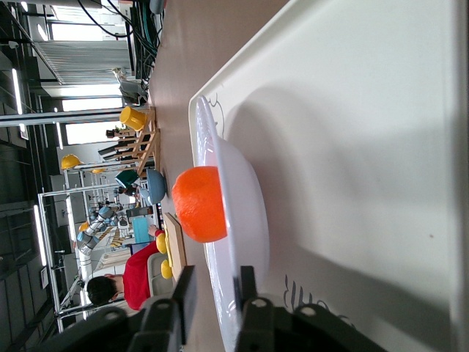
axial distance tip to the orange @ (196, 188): 68 millimetres.
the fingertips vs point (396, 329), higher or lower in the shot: Higher.
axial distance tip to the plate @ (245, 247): 11 millimetres.
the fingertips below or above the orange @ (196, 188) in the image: Below.
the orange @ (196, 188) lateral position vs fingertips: Left 21 millimetres.
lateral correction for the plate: Right.
